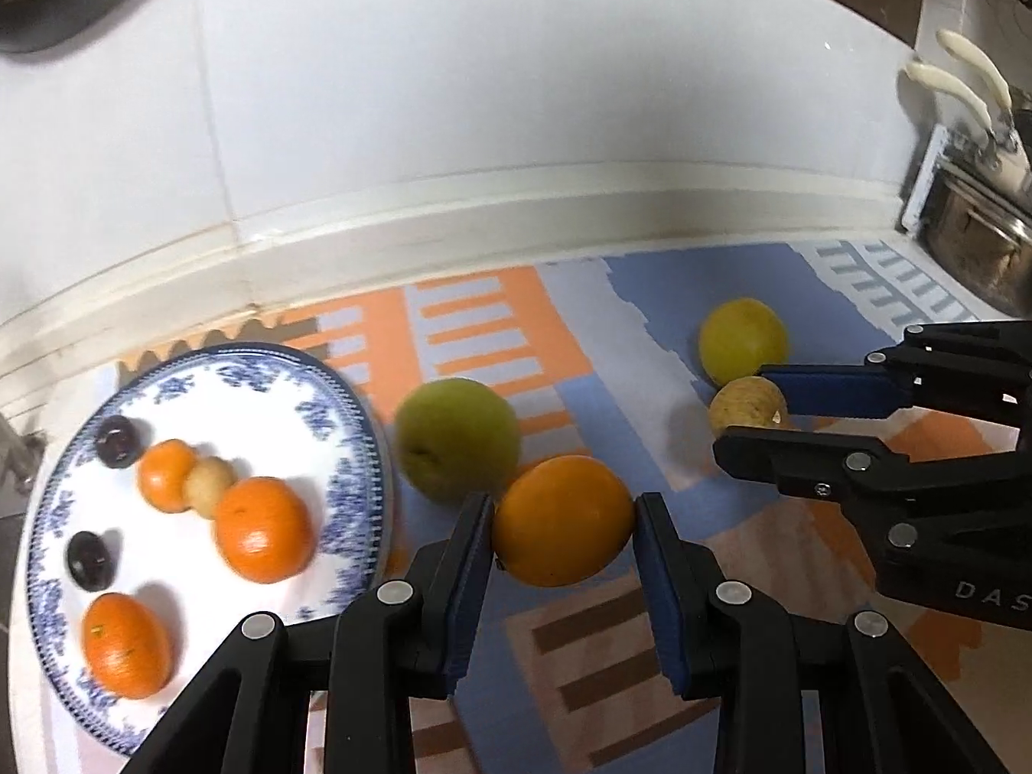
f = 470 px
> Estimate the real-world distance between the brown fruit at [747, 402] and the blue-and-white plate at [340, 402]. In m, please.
About 0.171 meters apart.
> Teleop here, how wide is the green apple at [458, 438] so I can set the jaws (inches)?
Around 1.9 inches across.
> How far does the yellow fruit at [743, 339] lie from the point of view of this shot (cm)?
The depth is 21.4 centimeters.
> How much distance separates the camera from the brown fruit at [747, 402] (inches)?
6.0 inches, roughly.
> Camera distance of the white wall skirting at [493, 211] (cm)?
It's 29.7 centimeters away.
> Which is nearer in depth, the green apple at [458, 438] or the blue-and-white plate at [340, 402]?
The green apple is in front.
